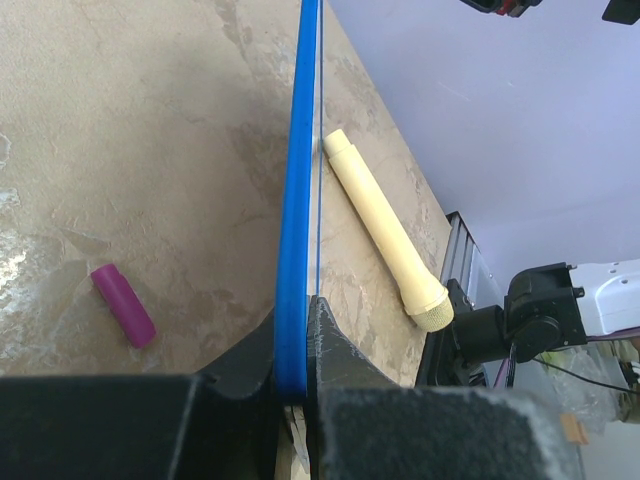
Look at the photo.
[request] How far back from the lens is the spot at pixel [622, 433]?
[reply] around 0.885 metres
[request] What's the spatial distance between the spot at pixel [166, 384] and the spot at pixel [291, 312]?
[reply] around 0.038 metres
[request] How much deeper does the spot at pixel [524, 319] sit in the image than the spot at pixel [193, 368]?
[reply] around 0.197 metres
[request] Depth reading at the spot at pixel [490, 19]?
[reply] around 0.551 metres
[request] What is the distance between the camera and the spot at pixel [291, 312]?
[reply] around 0.071 metres
